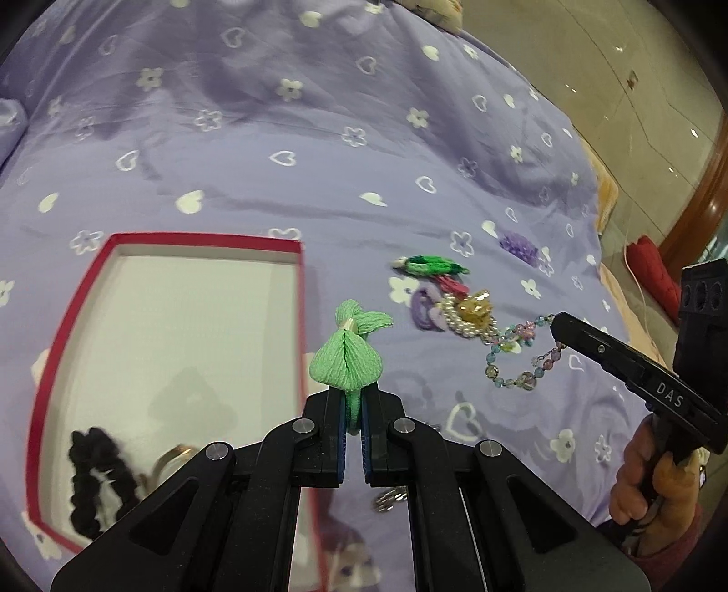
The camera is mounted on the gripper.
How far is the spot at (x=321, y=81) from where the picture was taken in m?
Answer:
Around 0.369 m
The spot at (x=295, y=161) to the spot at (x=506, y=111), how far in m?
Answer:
Around 0.496 m
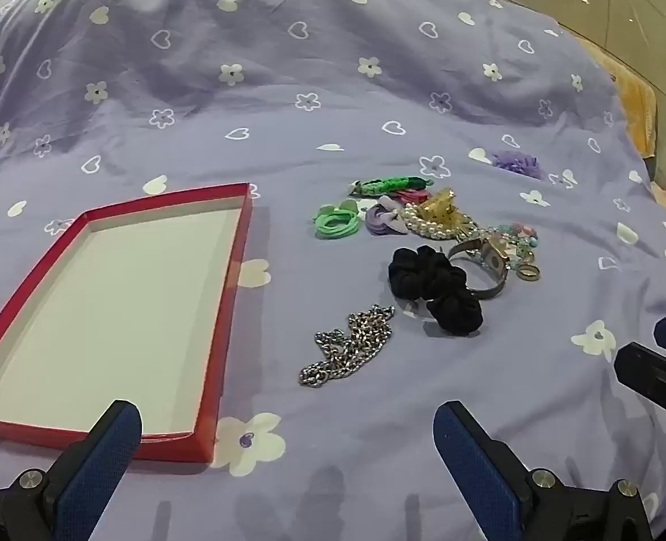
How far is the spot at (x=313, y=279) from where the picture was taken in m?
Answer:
Around 0.270 m
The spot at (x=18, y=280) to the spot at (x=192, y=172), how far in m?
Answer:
Around 0.266 m
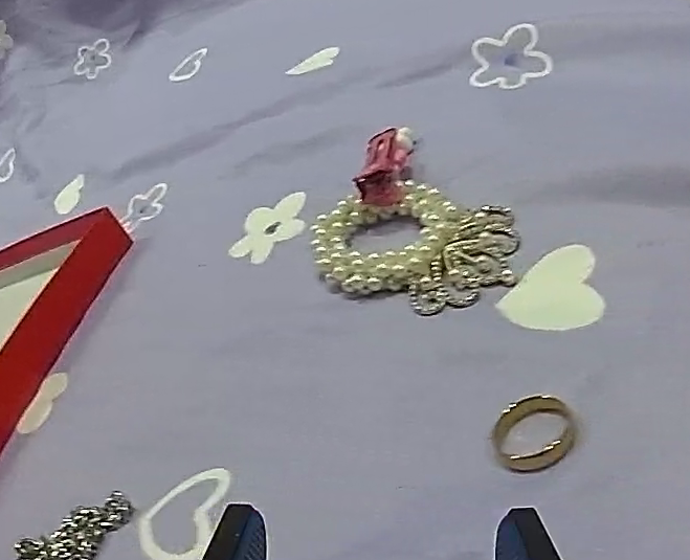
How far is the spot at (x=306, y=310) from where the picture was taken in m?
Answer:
Around 0.250 m
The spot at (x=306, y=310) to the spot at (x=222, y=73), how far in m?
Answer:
Around 0.274 m
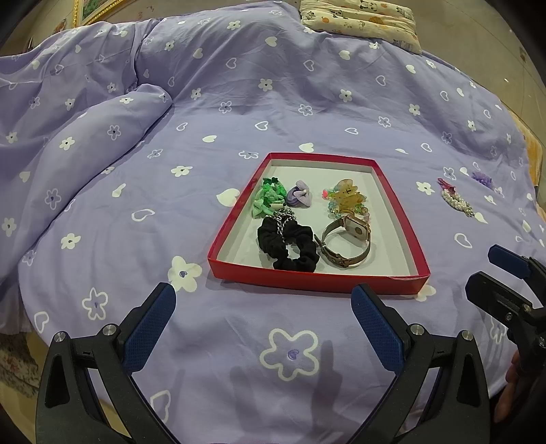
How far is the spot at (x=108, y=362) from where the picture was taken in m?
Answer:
Around 0.046 m
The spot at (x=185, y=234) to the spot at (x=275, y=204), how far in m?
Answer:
Around 0.122 m
